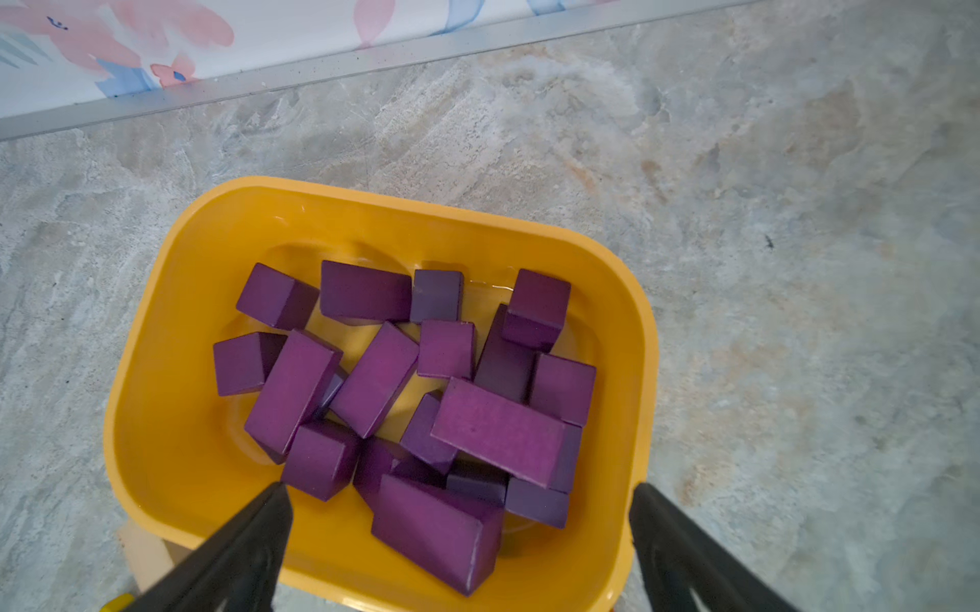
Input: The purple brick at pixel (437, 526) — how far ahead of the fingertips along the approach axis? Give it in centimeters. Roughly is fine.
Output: 3
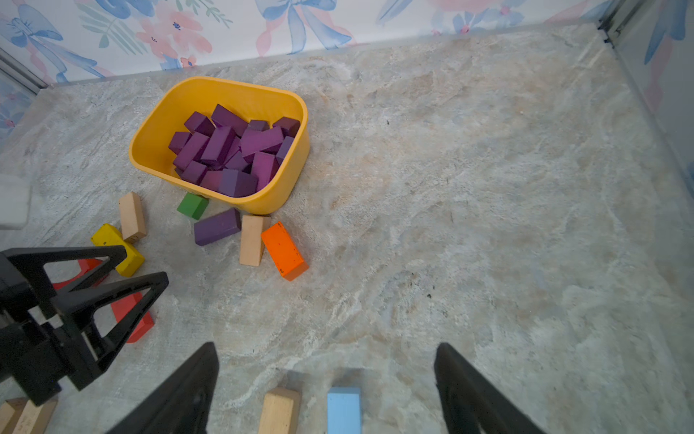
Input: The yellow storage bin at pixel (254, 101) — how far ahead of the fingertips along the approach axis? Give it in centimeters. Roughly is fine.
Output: 34
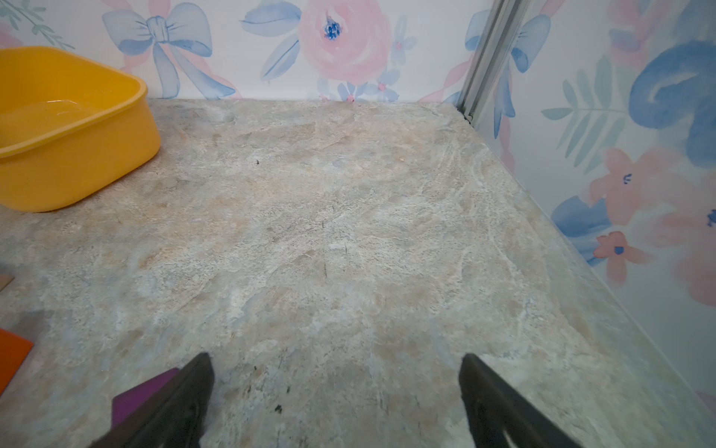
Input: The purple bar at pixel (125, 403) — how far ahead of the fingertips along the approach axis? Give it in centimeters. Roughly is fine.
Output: 2
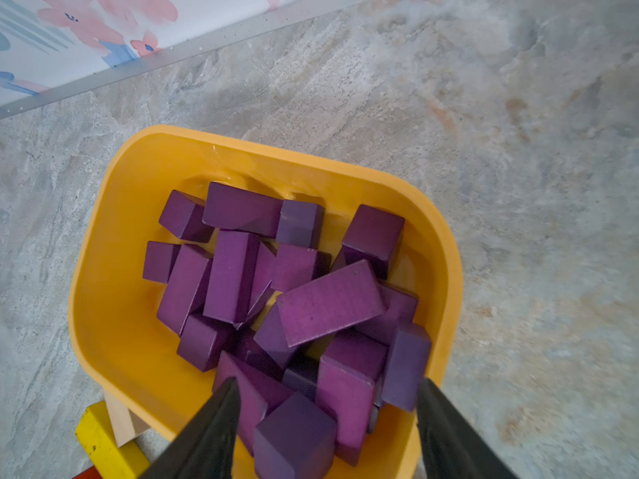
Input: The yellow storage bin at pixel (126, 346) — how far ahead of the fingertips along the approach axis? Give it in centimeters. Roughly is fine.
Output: 8
